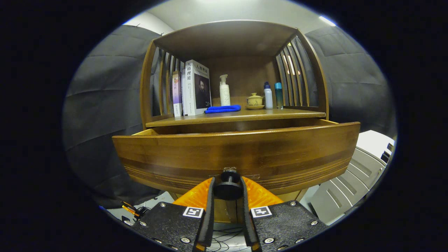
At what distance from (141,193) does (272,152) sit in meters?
1.151

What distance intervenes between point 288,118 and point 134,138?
32.4cm

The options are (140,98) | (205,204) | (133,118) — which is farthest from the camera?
(133,118)

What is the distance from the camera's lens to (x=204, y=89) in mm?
471

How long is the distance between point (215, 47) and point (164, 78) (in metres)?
0.281

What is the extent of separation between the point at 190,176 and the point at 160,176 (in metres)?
0.068

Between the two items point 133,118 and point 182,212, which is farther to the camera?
point 133,118

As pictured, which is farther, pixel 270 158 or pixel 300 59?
pixel 300 59

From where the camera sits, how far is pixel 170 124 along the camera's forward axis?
0.271 metres

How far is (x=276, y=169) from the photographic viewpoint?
0.142m

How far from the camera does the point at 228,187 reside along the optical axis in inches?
4.50

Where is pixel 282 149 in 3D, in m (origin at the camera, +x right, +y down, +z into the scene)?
(0.072, 0.028, 0.134)

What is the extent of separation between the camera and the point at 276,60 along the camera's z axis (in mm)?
457

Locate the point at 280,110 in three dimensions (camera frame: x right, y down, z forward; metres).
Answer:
(0.182, -0.077, 0.353)

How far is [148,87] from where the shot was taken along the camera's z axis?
272 mm

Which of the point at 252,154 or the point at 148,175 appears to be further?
the point at 148,175

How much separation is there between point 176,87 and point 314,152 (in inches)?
20.05

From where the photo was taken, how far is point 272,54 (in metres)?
0.441

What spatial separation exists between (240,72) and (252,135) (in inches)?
21.19

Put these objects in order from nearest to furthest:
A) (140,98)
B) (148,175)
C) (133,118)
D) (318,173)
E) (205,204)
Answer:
(205,204)
(318,173)
(148,175)
(140,98)
(133,118)

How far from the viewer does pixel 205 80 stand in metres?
0.473

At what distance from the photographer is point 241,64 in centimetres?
51.9

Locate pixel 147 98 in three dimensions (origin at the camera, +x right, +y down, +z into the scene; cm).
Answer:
(-24.4, -11.6, 27.7)
